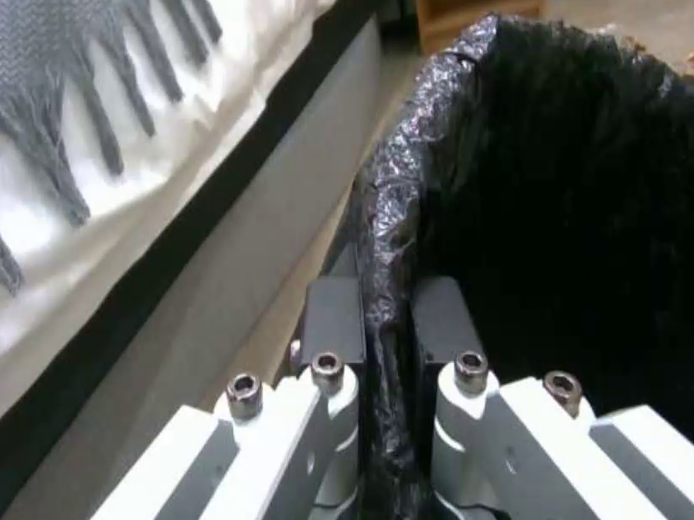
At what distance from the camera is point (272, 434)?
78 millimetres

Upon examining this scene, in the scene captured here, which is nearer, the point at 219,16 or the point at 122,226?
the point at 122,226

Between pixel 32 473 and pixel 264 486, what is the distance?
0.511 m

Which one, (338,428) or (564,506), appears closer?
(564,506)

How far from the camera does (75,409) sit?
1.455 ft

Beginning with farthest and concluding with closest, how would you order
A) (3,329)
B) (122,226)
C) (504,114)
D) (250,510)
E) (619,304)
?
1. (122,226)
2. (3,329)
3. (619,304)
4. (504,114)
5. (250,510)

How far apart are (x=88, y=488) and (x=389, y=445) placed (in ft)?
1.915

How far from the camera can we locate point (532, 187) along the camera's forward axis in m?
0.180

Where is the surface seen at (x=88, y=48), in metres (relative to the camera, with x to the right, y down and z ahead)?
(-0.256, -0.157, 0.409)

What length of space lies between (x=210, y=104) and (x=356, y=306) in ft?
1.598

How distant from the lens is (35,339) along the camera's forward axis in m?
0.368

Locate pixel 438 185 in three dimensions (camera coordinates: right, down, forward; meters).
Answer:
(0.029, -0.018, 0.134)

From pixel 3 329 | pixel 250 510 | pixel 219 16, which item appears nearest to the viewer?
pixel 250 510

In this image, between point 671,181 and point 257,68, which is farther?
point 257,68

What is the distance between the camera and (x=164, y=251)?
53.5cm

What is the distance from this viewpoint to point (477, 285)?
0.192m

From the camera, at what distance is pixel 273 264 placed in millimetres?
801

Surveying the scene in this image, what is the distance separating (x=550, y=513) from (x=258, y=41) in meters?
0.674

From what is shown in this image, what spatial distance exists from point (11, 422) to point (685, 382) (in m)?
0.526

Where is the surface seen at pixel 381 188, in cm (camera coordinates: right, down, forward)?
(1.0, -1.6, 12.3)

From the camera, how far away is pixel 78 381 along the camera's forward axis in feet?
1.445

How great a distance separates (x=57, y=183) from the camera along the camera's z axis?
1.224 feet

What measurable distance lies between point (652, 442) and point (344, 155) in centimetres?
98.4
